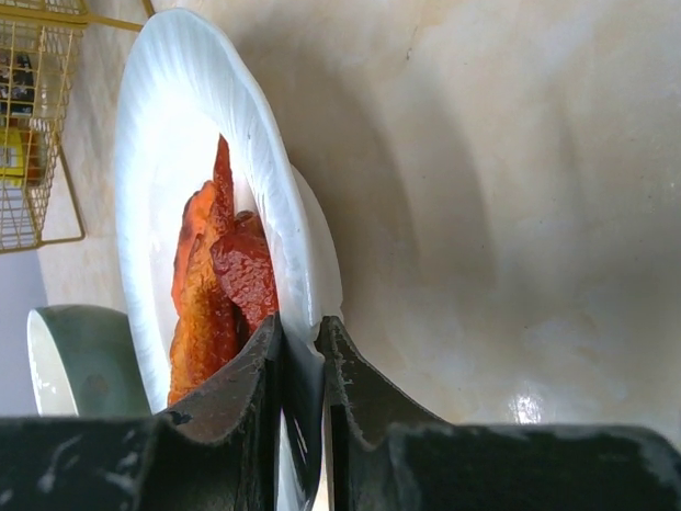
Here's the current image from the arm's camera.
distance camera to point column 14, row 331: 662 mm
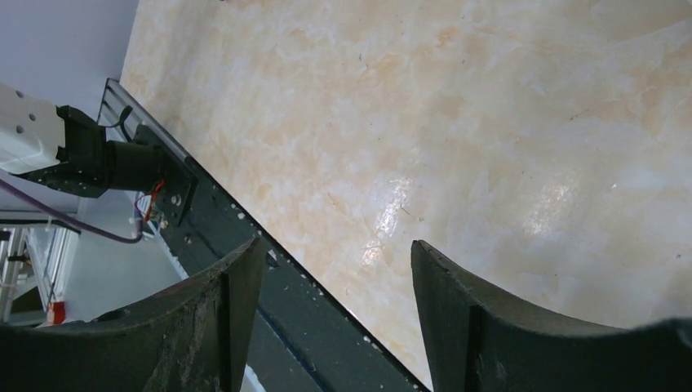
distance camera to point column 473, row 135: 219 mm
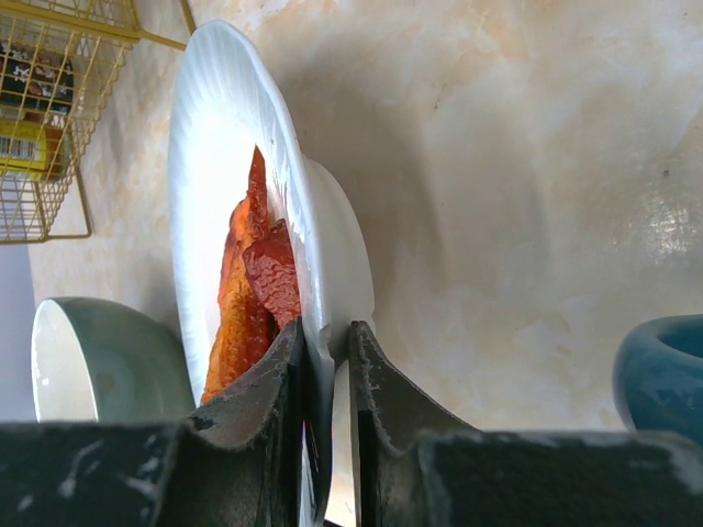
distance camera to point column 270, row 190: 167 mm
